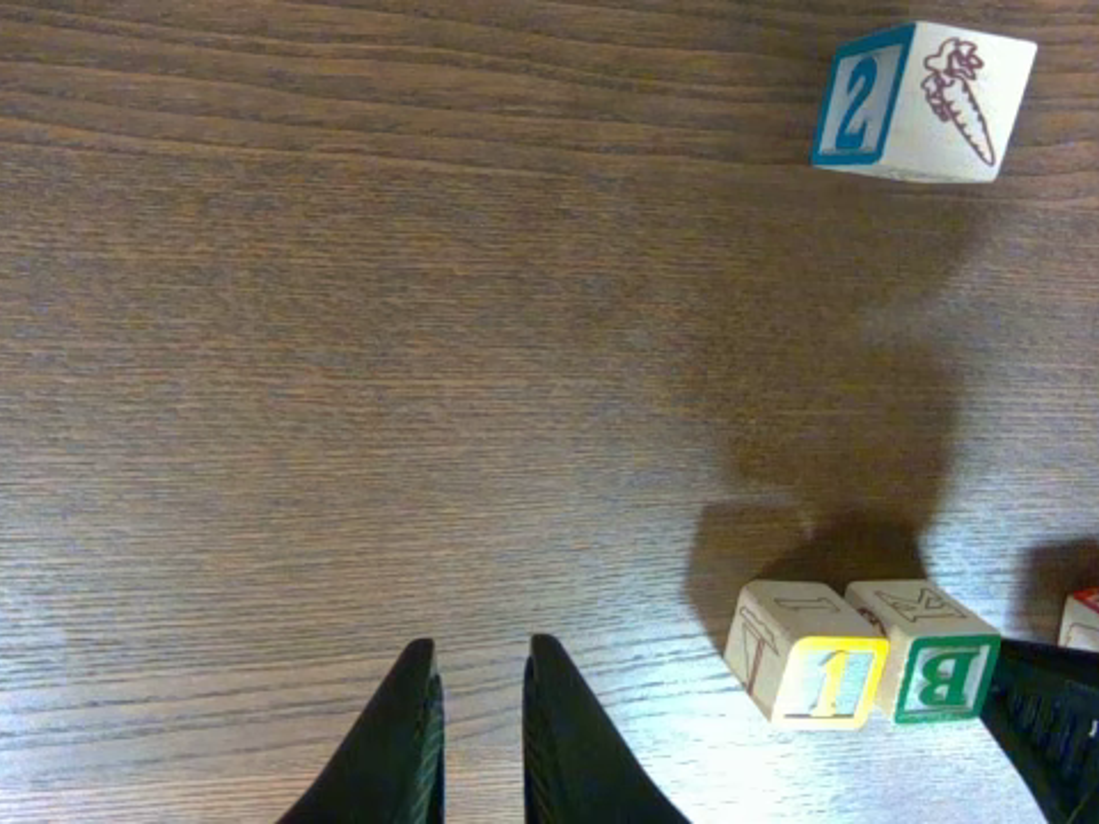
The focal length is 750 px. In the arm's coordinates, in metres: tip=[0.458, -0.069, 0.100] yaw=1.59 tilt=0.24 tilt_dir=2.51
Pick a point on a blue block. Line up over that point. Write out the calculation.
Blue block: pixel (919, 101)
Going straight down, the gripper lands at: (429, 432)
Offset right in the picture ≈ 0.107 m
Offset up in the picture ≈ 0.082 m
Picture right, in the arm's axes = (cos(yaw), sin(yaw)) = (cos(1.59), sin(1.59)) = (-0.019, 1.000)
Picture up, in the arm's axes = (-sin(yaw), cos(yaw)) = (-1.000, -0.019)
Move = offset right × picture right + offset up × picture up = 0.107 × (-0.019, 1.000) + 0.082 × (-1.000, -0.019) = (-0.084, 0.105) m
Target = tip + move = (0.458, -0.069) + (-0.084, 0.105) = (0.374, 0.036) m
Distance to move = √((-0.084)² + 0.105²) = 0.134 m
Lined up before moving (within 0.02 m)? 0.134 ≥ 0.02, so no
